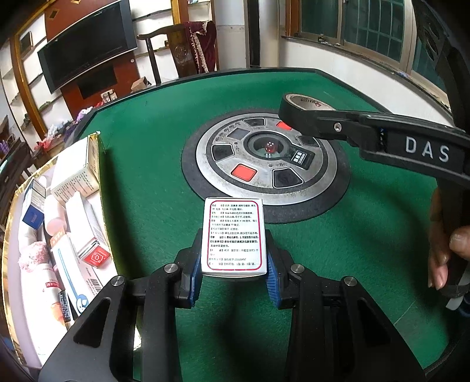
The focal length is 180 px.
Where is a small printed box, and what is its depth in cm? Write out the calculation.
Location: (234, 236)
Edges: (202, 237), (265, 237)
Apparent size = 265 − 202 = 63 px
Physical size ≈ 3.4 cm
Depth = focal length × physical size / apparent size = 180 × 3.4 / 63 = 9.7 cm
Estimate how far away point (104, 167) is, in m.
0.226
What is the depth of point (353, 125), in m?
0.073
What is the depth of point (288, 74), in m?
0.482
